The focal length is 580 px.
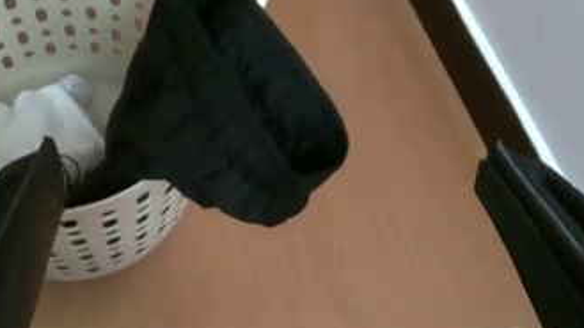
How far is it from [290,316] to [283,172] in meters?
0.361

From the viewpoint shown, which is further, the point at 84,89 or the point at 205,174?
the point at 84,89

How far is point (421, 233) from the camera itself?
857 mm

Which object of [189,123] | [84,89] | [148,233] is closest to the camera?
[189,123]

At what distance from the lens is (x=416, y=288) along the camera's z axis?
82.5cm

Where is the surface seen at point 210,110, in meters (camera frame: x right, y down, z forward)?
(-0.064, -0.042, 0.452)

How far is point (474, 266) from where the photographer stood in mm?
862

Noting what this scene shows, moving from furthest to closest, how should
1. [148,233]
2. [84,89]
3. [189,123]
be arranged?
[84,89] → [148,233] → [189,123]

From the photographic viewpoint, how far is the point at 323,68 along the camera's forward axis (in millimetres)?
965

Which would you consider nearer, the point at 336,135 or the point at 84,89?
the point at 336,135

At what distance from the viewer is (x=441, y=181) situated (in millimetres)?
902

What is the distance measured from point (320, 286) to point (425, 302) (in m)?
0.151

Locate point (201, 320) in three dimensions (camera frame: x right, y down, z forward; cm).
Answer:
(-11.8, 20.5, 73.6)

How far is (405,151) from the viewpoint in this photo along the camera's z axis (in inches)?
36.02

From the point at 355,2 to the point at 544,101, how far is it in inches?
14.79

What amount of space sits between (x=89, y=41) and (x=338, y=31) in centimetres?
42.3

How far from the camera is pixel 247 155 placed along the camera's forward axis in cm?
45.3

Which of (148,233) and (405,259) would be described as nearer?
(148,233)

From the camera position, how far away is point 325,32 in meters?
1.000

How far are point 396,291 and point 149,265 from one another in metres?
0.345

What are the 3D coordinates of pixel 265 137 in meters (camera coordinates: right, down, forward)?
(-0.021, -0.020, 0.454)

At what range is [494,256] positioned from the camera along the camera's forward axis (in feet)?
2.853
